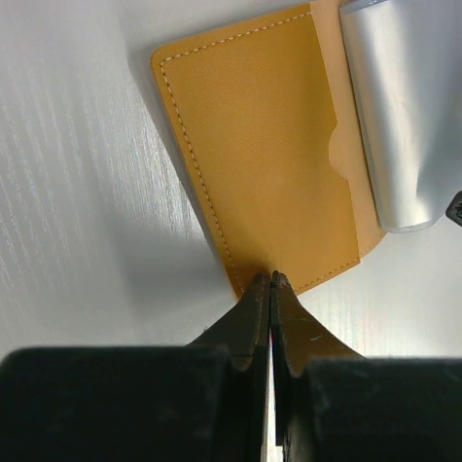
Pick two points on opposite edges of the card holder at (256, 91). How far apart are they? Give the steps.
Real size ~ 10.5 cm
Edge pixels: (242, 21), (317, 284)
Size in pixels = sqrt((317 - 242)**2 + (284 - 21)**2) = 273 px
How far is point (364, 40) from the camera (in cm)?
13.8
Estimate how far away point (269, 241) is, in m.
0.148
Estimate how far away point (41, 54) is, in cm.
9.8
